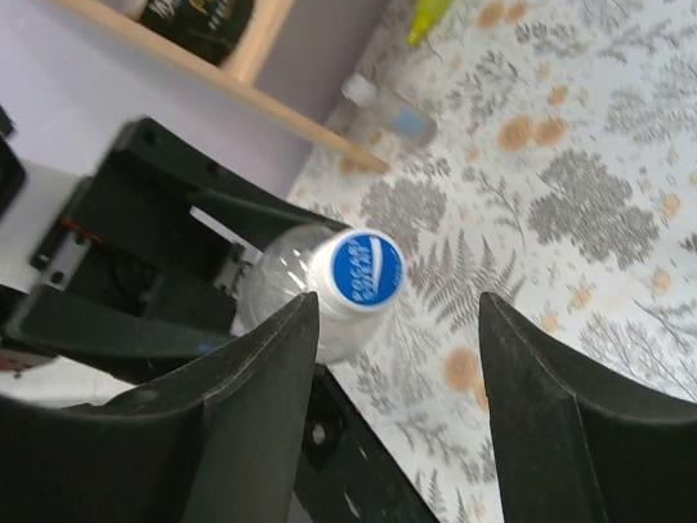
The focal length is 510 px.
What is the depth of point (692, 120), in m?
0.386
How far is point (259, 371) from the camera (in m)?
0.088
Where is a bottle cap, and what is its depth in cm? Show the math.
Pixel: (357, 267)
Edges: (308, 274), (405, 274)
Apparent size = 405 - 308 = 97 px
Real size ~ 3.5 cm
Distance from the camera = focal length * real size / apparent size = 510 * 3.5 / 97 = 18.4 cm
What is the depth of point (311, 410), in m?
0.591
